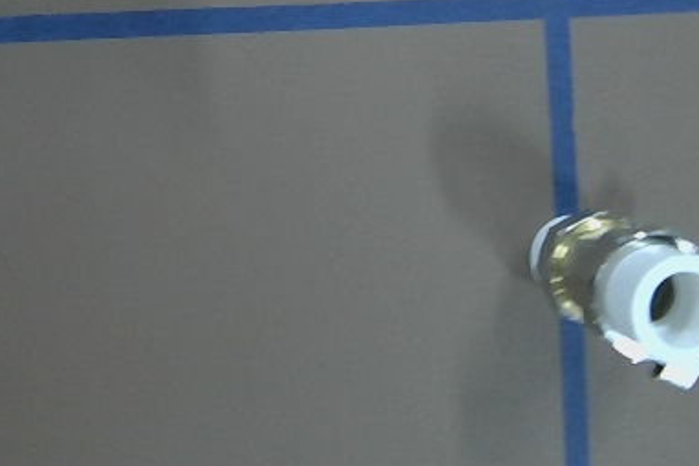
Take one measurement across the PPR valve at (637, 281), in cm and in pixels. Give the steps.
Physical span: about 4.1 cm
Opposite edges: (610, 342), (662, 229)
Apparent span = sqrt((662 - 610)^2 + (342 - 229)^2) = 124 px
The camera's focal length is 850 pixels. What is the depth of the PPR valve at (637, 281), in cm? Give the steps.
Distance from the camera = focal length * physical span / apparent span = 850 * 4.1 / 124 = 28.1 cm
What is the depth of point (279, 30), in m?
0.329
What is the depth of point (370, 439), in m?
0.337
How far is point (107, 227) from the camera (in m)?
0.327
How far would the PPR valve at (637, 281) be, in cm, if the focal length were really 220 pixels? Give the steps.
Distance from the camera = focal length * physical span / apparent span = 220 * 4.1 / 124 = 7.3 cm
